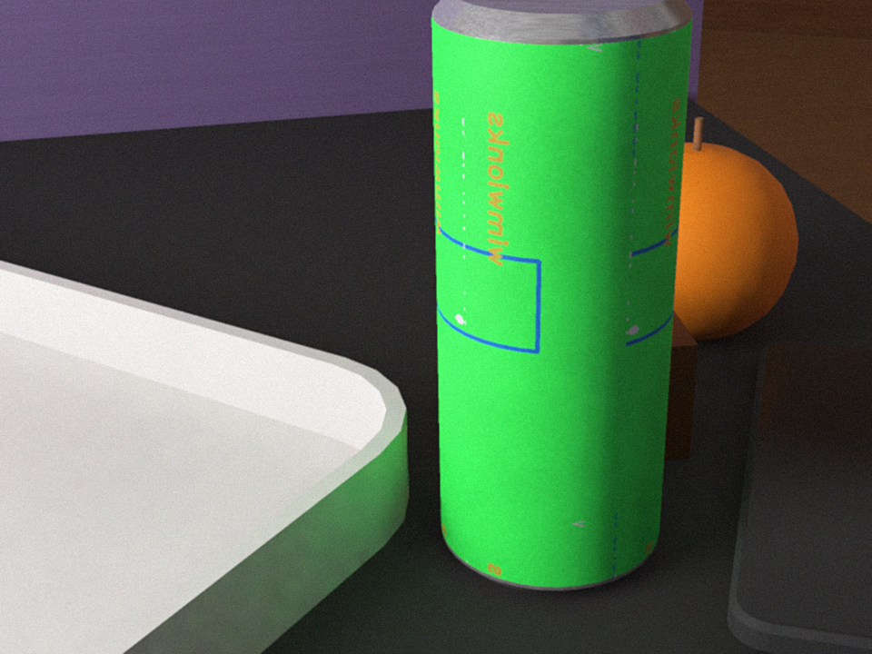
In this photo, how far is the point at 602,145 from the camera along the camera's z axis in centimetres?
25.9

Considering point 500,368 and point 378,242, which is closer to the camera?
point 500,368

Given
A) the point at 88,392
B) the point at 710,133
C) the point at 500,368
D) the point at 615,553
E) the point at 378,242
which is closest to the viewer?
the point at 500,368

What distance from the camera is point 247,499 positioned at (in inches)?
13.48

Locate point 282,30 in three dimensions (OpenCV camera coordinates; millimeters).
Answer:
(-74, -143, 644)

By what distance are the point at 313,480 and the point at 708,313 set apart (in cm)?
13.3

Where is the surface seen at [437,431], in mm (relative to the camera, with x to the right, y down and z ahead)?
(0, 30, 379)

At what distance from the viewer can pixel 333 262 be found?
19.40 inches

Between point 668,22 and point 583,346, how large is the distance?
6.8cm

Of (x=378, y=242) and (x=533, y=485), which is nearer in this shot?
(x=533, y=485)

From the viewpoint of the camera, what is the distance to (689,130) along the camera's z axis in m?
0.634

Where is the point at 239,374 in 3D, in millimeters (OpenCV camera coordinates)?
(-56, 14, 381)

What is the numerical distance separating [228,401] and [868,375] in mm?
186

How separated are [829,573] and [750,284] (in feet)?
0.391

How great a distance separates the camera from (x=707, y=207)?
0.393 meters

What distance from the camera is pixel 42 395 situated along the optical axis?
39.6 cm

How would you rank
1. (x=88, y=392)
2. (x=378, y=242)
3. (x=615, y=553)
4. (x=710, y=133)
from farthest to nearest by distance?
(x=710, y=133), (x=378, y=242), (x=88, y=392), (x=615, y=553)

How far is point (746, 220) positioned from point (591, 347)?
135 mm

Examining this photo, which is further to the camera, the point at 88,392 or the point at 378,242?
the point at 378,242

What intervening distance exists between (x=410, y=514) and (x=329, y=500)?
0.043 m

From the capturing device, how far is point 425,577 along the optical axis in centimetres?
31.6

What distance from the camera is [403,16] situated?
654 millimetres

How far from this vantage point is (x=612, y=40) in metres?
0.251
